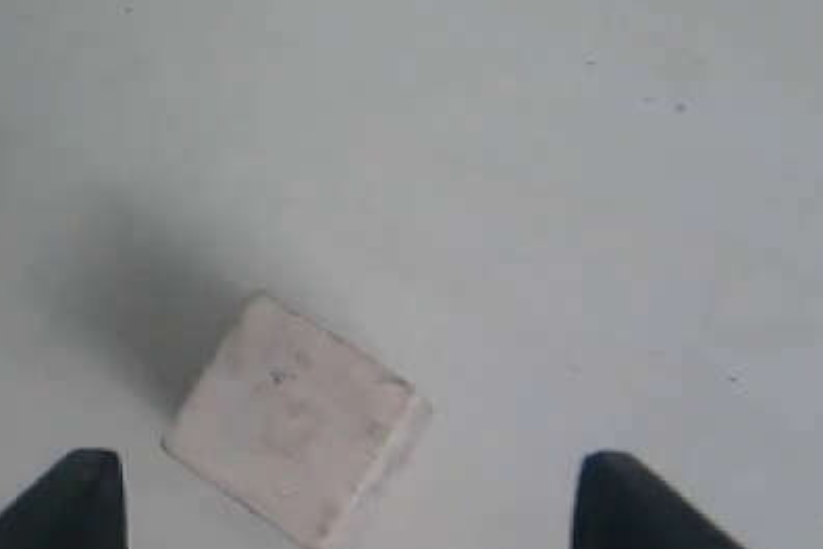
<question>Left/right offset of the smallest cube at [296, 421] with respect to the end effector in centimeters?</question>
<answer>left by 0.9</answer>
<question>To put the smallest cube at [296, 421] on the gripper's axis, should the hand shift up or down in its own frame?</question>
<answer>down</answer>
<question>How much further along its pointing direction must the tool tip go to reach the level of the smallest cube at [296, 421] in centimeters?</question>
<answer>7.8</answer>
